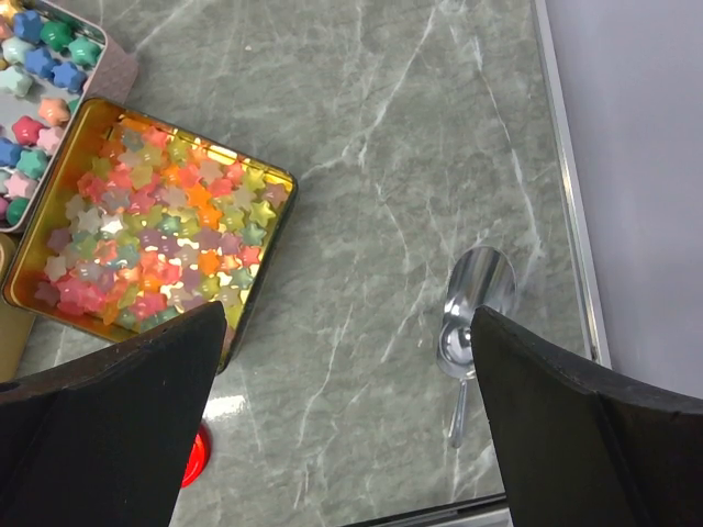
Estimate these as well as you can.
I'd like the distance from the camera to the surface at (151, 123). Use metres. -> Approx. 0.348 metres.
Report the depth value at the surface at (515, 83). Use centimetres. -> Approx. 39.7 centimetres.
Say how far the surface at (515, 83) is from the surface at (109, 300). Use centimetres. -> Approx. 40.5 centimetres.
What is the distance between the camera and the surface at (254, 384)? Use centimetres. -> Approx. 37.7 centimetres.
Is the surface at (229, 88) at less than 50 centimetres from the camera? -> Yes.
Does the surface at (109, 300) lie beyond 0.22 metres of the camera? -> Yes.
